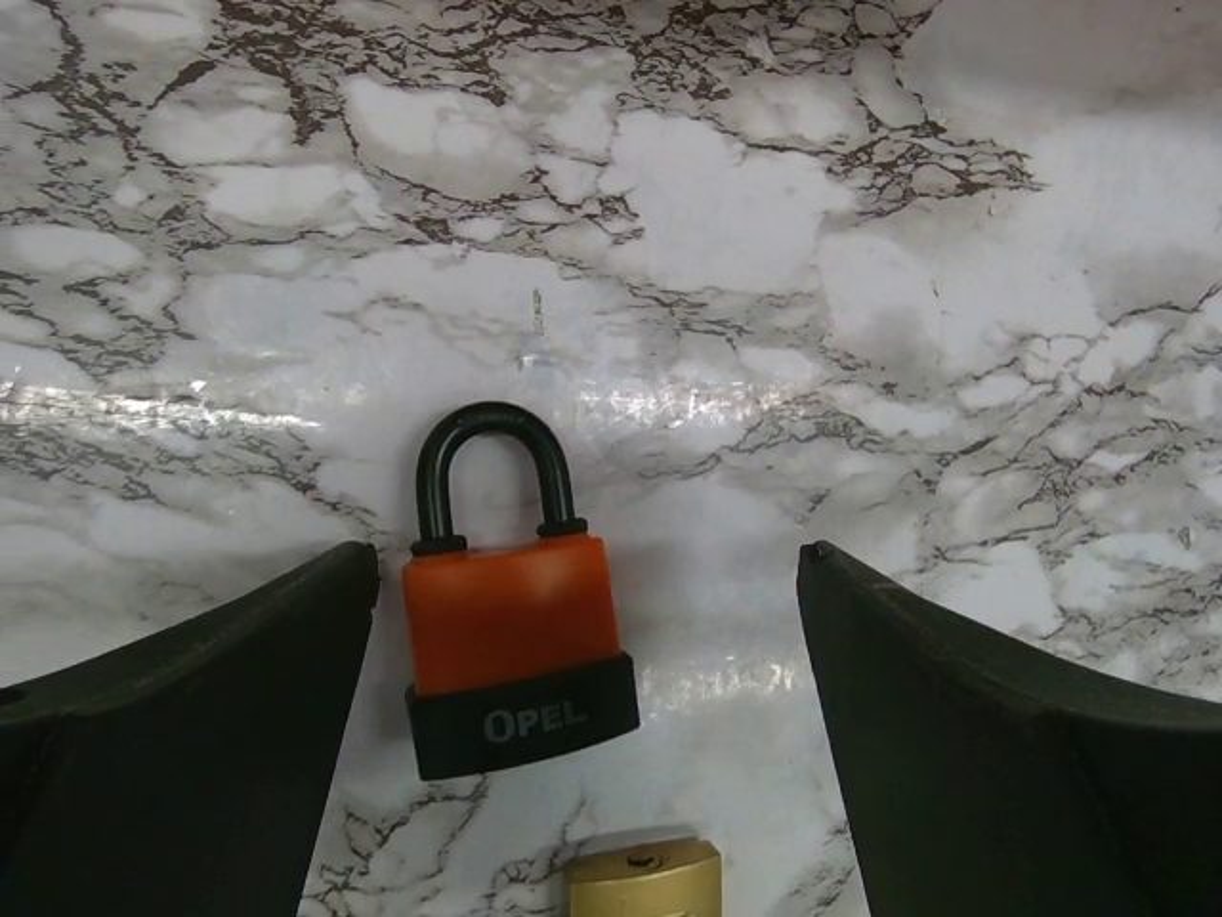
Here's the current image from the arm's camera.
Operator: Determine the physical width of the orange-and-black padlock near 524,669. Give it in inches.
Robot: 1.6 inches.
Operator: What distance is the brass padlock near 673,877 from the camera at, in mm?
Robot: 168 millimeters.
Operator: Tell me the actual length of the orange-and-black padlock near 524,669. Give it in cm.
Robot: 7.3 centimeters.
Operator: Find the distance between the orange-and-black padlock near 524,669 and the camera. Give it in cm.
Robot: 14.8 centimeters.
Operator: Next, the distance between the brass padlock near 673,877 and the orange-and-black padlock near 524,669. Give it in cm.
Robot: 6.4 centimeters.
